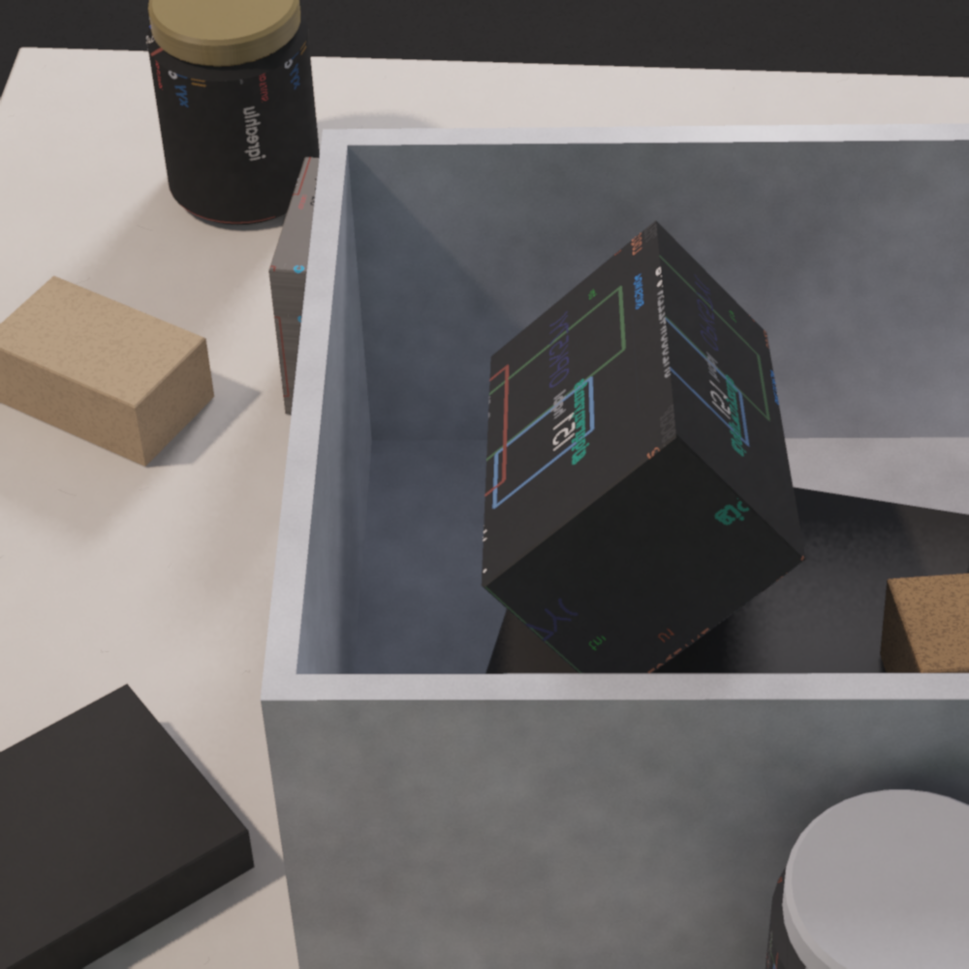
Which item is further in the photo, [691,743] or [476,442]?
[476,442]

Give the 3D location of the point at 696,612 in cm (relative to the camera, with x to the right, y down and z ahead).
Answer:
(7.1, 4.3, 82.0)

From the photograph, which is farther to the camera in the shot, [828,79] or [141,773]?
[828,79]

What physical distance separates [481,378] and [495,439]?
7.01 inches

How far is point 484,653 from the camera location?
1.010 m

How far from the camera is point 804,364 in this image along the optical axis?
41.82 inches

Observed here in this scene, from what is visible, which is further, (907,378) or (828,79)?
(828,79)

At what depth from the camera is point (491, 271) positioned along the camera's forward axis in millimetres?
1028

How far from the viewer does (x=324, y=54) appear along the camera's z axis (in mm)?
2609

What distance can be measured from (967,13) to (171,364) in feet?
5.715

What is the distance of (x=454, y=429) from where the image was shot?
43.10 inches

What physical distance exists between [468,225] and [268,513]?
16.3 centimetres

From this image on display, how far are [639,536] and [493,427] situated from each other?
11.8cm

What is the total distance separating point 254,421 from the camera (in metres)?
1.116

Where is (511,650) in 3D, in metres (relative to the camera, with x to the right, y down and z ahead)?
(0.010, 0.063, 0.914)

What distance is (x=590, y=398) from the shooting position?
33.72 inches

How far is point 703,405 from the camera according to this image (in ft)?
2.716
